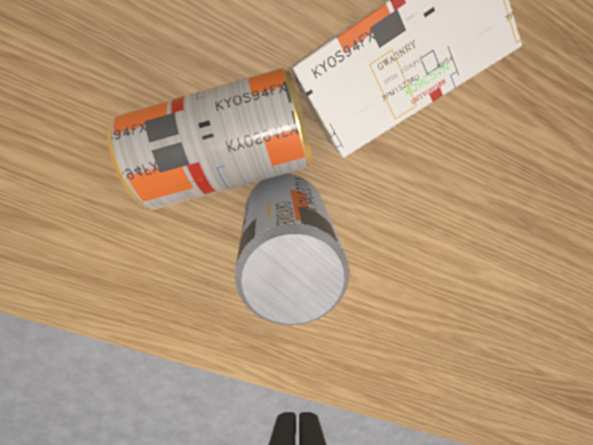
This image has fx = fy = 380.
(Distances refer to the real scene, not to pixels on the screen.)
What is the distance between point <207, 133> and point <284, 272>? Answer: ~98mm
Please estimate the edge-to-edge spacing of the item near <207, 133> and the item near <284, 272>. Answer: ~6mm
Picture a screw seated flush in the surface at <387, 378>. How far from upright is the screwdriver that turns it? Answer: ~0 deg
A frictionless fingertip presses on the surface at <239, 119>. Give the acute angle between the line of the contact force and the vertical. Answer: ~22 deg
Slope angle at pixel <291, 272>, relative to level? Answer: ~0 deg
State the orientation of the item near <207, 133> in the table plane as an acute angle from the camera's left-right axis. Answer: ~15 deg
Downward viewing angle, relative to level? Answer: ~69 deg
